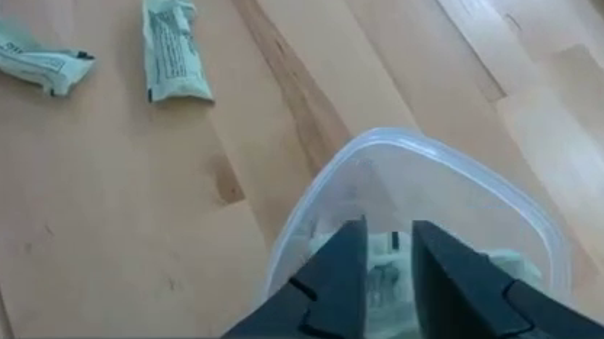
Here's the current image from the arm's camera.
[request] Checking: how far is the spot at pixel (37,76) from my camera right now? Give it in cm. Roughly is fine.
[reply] Depth: 19cm.
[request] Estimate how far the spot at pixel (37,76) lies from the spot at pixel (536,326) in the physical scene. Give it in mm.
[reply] My estimate is 192mm.
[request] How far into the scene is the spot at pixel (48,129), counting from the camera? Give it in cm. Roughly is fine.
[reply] The camera is 19cm from the spot at pixel (48,129).
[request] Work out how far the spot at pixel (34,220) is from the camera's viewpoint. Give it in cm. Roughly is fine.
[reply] Somewhere near 18cm.
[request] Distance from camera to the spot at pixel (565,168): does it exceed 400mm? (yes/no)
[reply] no
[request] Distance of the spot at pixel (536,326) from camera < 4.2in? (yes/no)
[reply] yes
